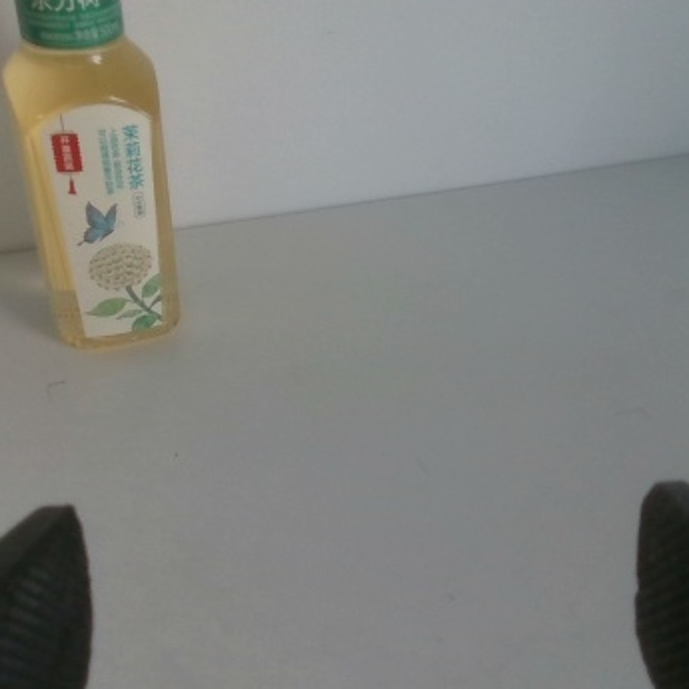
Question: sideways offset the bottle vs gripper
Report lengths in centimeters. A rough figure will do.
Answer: left by 11

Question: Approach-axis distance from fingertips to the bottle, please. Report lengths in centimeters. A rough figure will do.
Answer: 28

